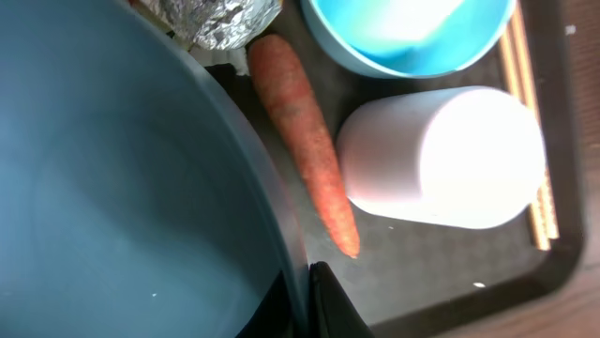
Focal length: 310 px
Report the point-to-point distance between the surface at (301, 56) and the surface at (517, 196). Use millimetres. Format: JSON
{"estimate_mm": 134}

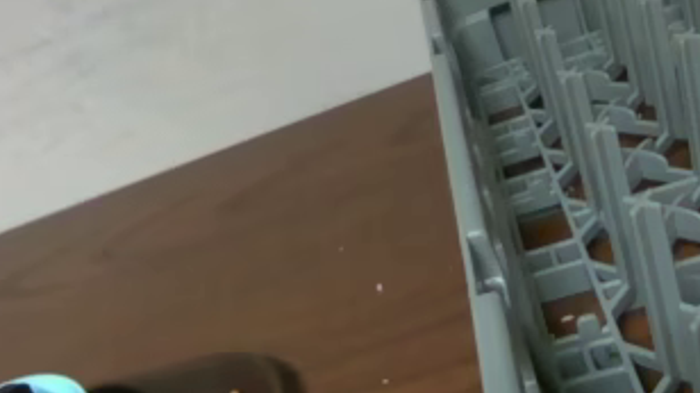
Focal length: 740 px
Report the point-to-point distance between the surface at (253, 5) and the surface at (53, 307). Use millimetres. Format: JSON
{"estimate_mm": 266}

